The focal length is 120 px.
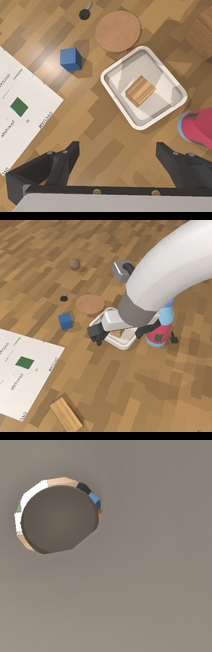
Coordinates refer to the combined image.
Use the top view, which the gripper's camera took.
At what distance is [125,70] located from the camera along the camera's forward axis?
0.789 ft

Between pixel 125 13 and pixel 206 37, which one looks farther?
pixel 125 13

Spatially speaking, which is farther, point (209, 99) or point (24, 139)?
point (24, 139)

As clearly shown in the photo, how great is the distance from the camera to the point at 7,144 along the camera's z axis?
0.876 feet

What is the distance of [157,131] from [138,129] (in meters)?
0.038

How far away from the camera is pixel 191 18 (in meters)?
0.235

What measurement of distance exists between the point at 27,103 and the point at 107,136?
0.643 ft

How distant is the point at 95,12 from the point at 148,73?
190 mm

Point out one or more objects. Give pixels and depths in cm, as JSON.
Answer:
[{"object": "coaster", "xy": [118, 31], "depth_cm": 25.4}, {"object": "block", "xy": [139, 91], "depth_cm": 18.9}, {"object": "tray", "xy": [154, 74], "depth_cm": 22.9}, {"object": "key", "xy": [85, 12], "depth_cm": 27.5}]

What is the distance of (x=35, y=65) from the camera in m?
0.283

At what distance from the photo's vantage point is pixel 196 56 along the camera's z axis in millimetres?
224

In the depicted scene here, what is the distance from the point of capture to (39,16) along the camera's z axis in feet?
0.989

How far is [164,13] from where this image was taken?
246 millimetres

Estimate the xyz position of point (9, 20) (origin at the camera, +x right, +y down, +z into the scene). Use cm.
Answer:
(-25.3, -22.3, 31.6)

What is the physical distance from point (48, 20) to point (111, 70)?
211mm

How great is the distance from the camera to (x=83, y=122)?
0.244 m

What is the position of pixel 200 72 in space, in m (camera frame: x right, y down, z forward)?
(0.175, -0.061, 0.218)
